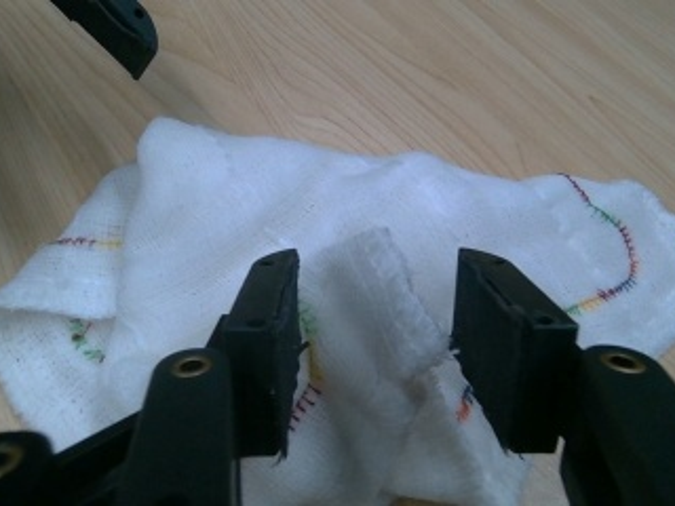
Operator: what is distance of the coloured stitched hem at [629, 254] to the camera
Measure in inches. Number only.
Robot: 7.1
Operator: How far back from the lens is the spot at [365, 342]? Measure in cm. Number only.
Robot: 12.0
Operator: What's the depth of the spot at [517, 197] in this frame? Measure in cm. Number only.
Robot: 16.4
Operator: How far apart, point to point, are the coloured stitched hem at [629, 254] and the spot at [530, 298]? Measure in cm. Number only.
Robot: 13.2
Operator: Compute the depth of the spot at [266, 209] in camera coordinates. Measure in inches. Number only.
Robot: 5.4
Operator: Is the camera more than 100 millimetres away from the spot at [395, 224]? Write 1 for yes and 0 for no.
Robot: 1
